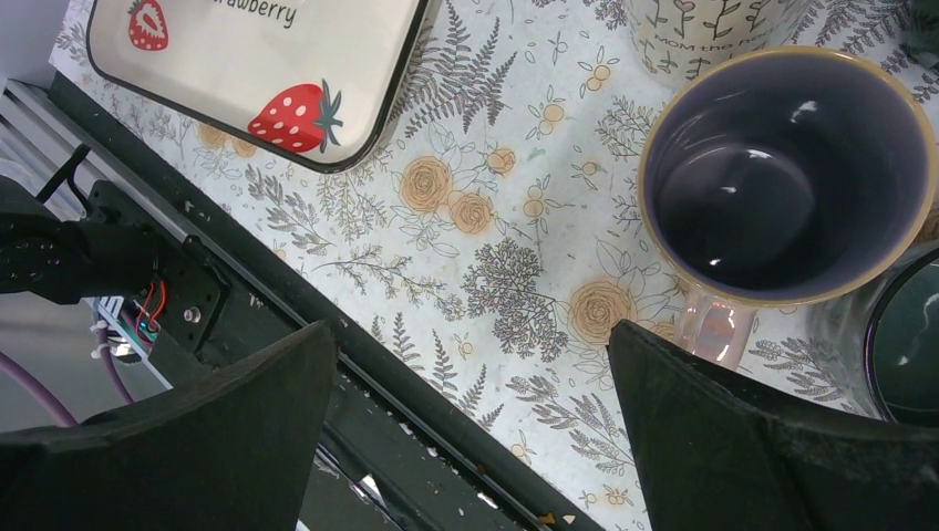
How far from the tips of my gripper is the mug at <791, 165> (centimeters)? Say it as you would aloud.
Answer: twenty centimetres
